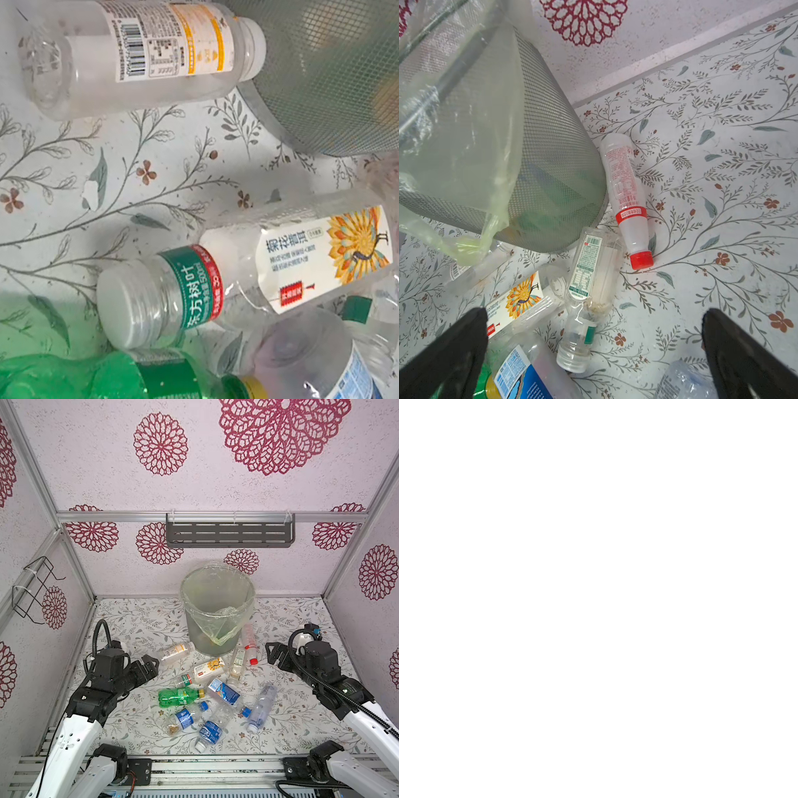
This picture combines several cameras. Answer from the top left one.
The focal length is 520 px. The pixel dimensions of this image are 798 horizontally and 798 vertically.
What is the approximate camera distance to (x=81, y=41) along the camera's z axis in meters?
0.239

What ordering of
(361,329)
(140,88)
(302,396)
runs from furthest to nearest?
1. (361,329)
2. (302,396)
3. (140,88)

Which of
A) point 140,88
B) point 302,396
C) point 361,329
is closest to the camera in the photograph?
point 140,88

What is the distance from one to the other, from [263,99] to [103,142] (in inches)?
4.94

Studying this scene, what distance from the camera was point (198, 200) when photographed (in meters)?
0.349

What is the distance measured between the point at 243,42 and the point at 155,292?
14.8 centimetres

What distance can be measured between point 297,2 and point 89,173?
16.4 cm

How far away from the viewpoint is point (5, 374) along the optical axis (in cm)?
23.2

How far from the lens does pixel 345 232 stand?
337 mm

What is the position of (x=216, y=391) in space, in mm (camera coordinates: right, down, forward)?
(7, 92, 288)

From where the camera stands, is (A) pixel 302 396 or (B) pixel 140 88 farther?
(A) pixel 302 396

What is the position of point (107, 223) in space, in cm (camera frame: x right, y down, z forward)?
(-5.6, 1.2, 30.4)

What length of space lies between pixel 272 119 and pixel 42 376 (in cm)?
23.8

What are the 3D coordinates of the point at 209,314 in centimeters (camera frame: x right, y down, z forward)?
(0.3, 5.5, 28.8)

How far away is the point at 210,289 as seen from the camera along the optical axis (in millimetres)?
284

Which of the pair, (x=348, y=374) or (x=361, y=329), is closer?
(x=348, y=374)

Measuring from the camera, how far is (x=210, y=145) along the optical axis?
359mm

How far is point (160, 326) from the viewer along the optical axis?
10.62 inches

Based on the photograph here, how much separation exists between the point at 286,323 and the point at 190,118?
0.139 m

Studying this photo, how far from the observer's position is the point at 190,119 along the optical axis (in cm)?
35.0

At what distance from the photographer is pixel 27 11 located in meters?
0.279

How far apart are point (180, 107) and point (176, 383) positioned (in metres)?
0.163
